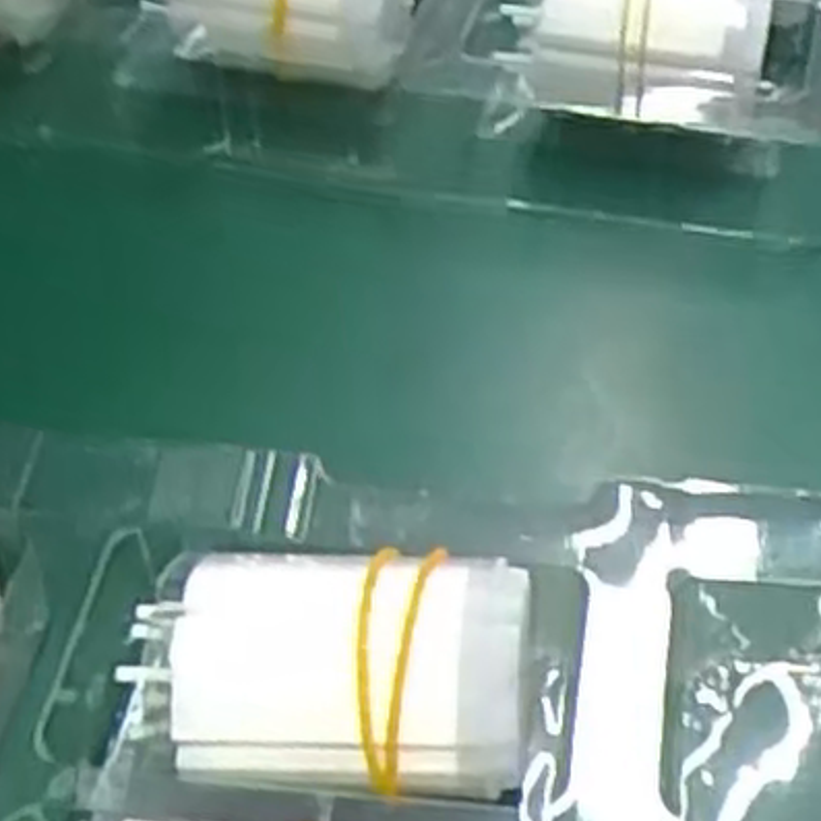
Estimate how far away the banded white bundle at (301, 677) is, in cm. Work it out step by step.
Opposite edges: (118, 672), (523, 696)
Actual size ≈ 6.7 cm
Size in the image = √((523 − 118)² + (696 − 672)²) = 406 px
Focal length ≈ 1450 px
Distance from the camera = focal length × actual size / size in the image = 1450 × 6.7 / 406 = 23.9 cm
